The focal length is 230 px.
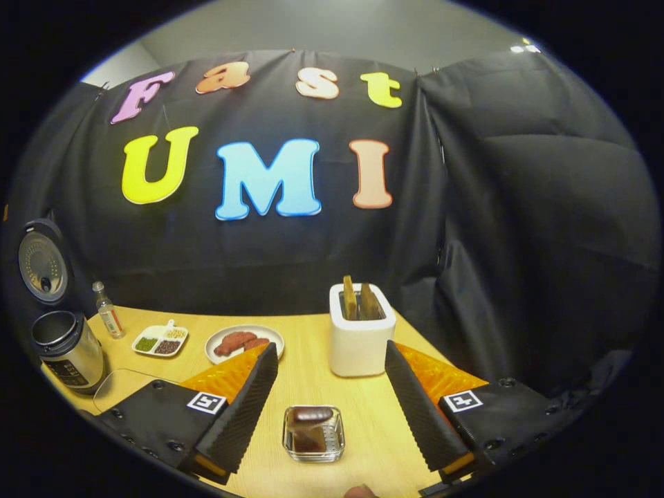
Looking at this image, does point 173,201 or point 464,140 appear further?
point 464,140

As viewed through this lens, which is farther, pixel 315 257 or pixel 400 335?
pixel 315 257

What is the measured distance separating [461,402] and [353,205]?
81.3 cm

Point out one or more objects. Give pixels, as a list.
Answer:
- clear chopstick holder [313,436]

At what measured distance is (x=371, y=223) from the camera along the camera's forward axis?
2.806 ft

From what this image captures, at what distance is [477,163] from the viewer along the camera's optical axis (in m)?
0.705

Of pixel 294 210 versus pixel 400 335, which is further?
pixel 294 210

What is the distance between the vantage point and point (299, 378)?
388mm

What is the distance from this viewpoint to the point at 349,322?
0.366 metres

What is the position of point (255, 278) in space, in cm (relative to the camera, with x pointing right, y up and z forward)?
(-27.2, -11.8, 75.7)

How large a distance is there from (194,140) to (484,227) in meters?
1.143

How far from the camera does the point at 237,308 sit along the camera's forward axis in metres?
0.751

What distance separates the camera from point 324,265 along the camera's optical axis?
822 mm

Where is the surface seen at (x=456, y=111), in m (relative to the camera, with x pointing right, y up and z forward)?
(0.596, 0.756, 0.744)

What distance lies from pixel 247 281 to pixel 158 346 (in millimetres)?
415

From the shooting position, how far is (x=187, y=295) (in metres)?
0.692

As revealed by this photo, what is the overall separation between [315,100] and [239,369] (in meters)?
1.008

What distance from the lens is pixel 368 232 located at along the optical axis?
85.6 centimetres
